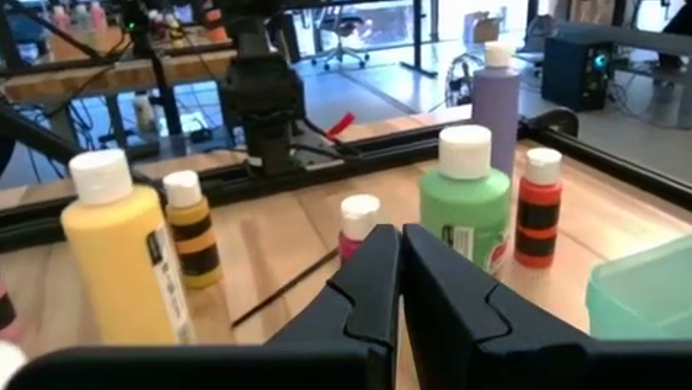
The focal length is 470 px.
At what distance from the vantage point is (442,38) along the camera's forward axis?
5046 mm

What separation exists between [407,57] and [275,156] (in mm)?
4511

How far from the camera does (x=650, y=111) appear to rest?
3.11 metres

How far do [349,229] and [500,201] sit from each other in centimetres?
11.0

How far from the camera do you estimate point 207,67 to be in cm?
142.2

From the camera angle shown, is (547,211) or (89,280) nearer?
(89,280)

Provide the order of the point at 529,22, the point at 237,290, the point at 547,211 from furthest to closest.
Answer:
the point at 529,22 → the point at 237,290 → the point at 547,211

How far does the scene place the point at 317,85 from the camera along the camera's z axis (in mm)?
4272

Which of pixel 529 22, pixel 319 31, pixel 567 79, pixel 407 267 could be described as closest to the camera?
pixel 407 267

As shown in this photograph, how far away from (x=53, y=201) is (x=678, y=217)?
0.67m

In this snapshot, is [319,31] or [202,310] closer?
[202,310]

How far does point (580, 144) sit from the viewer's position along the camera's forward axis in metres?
0.59

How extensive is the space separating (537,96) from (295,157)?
340.1cm

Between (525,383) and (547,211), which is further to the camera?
(547,211)

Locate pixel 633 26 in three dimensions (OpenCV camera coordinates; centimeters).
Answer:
(197.0, -115.0, 307.6)

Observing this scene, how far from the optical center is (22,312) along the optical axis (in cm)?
40.5

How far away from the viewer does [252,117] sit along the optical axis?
53.6 cm

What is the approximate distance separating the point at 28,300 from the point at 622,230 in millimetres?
540

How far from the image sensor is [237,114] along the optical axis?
1.745 feet

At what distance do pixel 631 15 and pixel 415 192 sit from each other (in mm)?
3634

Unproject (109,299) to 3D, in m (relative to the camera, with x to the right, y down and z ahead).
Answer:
(-0.130, 0.057, 0.268)

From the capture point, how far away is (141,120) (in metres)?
2.86

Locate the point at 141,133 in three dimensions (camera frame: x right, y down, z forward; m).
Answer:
(-1.219, -0.373, 2.848)
